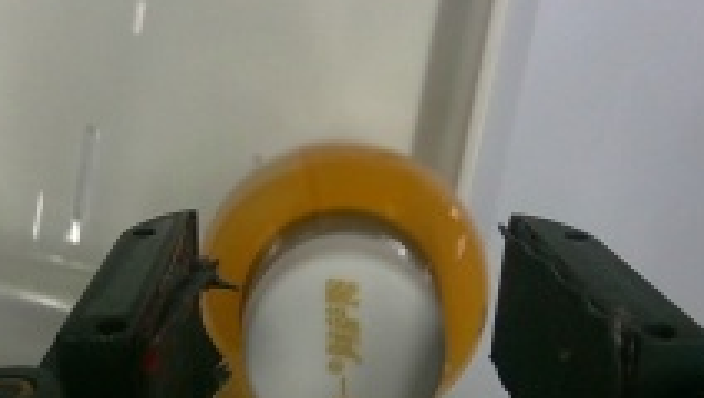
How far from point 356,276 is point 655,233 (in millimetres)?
206

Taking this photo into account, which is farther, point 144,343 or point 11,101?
point 11,101

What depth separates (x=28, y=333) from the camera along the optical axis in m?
0.268

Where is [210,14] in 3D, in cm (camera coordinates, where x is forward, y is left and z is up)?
(26.2, 5.2, 6.6)

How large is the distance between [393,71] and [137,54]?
0.093 meters

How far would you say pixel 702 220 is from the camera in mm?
273

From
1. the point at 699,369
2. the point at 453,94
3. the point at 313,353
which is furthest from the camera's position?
the point at 453,94

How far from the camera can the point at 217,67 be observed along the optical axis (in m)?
0.262

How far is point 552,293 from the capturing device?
91 millimetres

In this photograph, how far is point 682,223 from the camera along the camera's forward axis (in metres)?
0.272

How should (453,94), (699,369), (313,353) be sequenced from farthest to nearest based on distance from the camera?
(453,94) > (313,353) > (699,369)

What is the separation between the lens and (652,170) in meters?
0.271

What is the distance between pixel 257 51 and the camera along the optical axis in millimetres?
262

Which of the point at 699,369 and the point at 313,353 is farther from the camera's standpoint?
the point at 313,353

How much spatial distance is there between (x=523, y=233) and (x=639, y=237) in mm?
187

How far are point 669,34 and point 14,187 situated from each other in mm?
244

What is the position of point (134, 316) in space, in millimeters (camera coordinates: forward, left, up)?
(76, 24, -13)

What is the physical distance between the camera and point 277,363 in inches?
3.85

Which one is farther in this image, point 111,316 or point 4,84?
point 4,84

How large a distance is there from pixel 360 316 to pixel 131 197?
18.6cm

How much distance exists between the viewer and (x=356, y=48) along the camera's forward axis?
10.35 inches

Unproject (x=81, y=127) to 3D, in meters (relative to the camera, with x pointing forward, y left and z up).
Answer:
(0.262, 0.101, 0.027)
